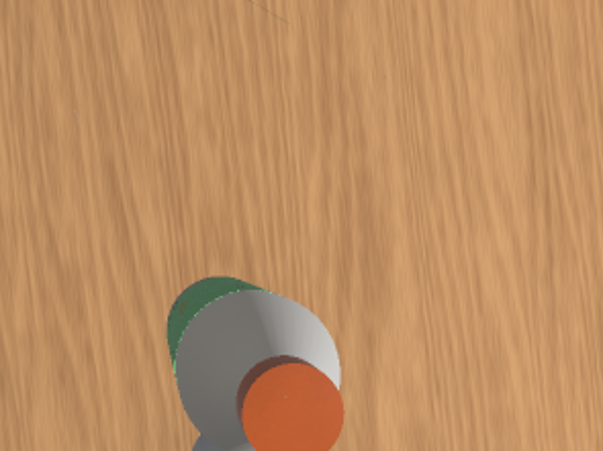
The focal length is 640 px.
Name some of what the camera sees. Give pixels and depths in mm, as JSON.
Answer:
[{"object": "bottle", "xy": [274, 390], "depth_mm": 185}]

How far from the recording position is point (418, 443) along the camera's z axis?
0.386 meters

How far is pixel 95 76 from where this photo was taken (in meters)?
0.346

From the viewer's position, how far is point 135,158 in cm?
35.1

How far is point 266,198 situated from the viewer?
0.368 m

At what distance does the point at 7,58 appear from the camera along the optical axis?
0.334 metres

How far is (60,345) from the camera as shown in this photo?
1.106 ft

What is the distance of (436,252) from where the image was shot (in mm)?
392

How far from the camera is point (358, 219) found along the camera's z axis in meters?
0.381
